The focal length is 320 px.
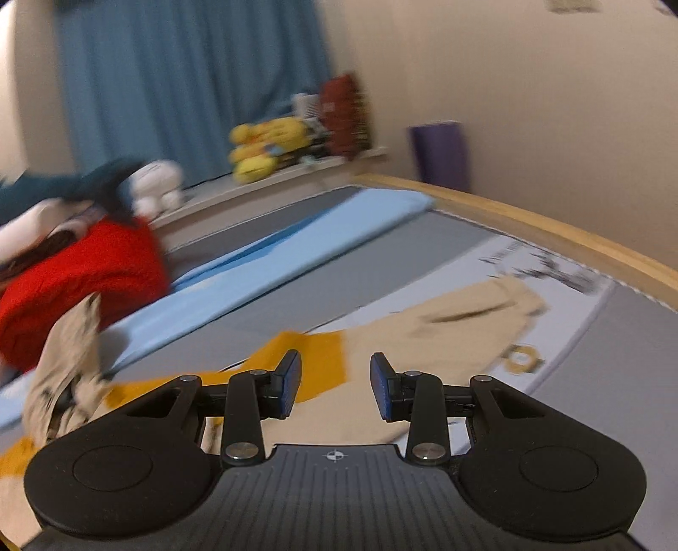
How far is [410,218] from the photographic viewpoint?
2.842ft

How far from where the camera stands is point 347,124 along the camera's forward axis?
3.940 ft

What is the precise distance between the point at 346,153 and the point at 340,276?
78.4cm

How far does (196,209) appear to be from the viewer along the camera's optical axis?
44.05 inches

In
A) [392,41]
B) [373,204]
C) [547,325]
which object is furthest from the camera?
[392,41]

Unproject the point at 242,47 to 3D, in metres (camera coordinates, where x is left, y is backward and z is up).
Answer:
(0.563, -1.440, 1.412)

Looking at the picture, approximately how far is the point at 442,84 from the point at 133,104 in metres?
1.614

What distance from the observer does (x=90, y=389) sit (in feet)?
1.303

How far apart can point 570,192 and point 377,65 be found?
937mm

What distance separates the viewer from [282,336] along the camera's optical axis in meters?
0.455

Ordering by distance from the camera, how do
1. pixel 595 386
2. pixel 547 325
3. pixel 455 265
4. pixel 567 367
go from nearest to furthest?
pixel 595 386 → pixel 567 367 → pixel 547 325 → pixel 455 265

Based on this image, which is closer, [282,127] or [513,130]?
[513,130]

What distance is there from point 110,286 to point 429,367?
2.231 ft

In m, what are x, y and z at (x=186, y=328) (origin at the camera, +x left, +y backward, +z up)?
(0.318, -0.615, -0.094)

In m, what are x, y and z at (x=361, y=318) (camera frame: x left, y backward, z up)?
(-0.043, -0.548, -0.060)

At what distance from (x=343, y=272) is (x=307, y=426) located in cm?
39.1

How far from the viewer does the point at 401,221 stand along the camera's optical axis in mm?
848

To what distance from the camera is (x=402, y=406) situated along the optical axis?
0.297 feet

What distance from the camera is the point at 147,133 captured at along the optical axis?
55.58 inches

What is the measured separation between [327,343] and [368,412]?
0.448ft

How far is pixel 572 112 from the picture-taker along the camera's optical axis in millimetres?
679

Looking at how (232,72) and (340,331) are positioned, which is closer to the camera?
(340,331)

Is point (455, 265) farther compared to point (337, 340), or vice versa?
point (455, 265)
